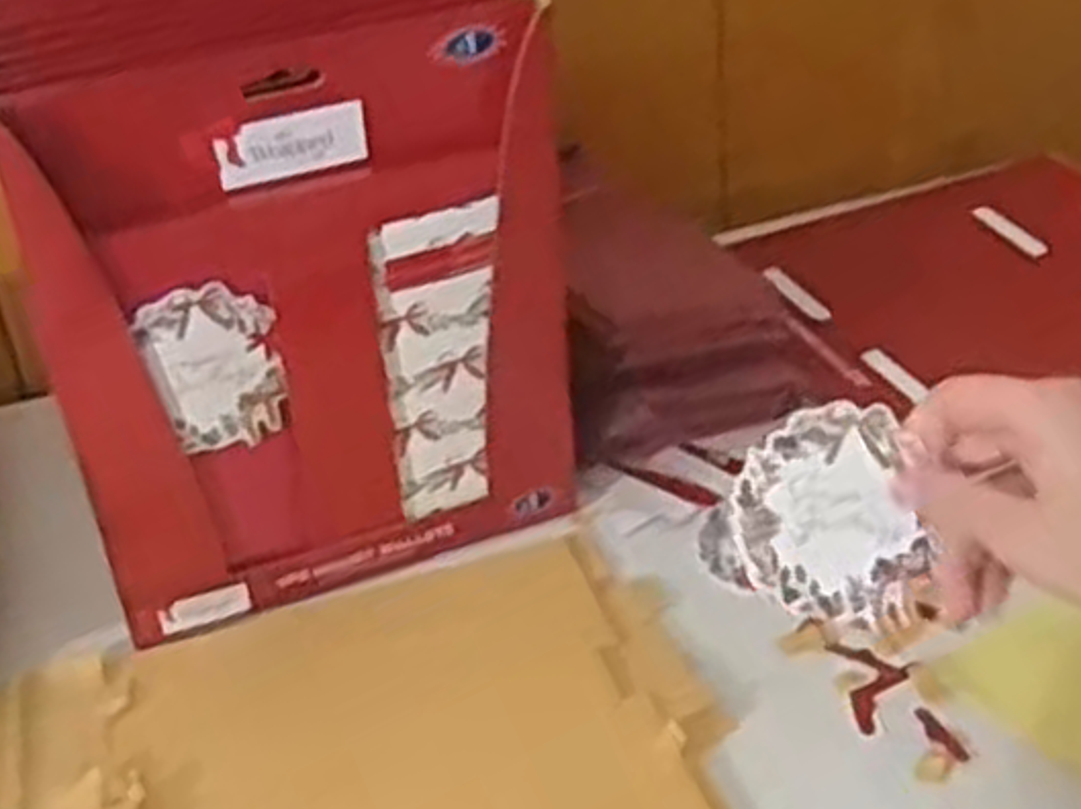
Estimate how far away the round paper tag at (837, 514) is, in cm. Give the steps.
Edge pixels: (834, 400), (835, 624)
Actual size ≈ 7.2 cm
Size in the image = √((835 - 834)² + (624 - 400)²) = 224 px
Focal length ≈ 1460 px
Distance = focal length · actual size / size in the image = 1460 · 7.2 / 224 = 46.9 cm
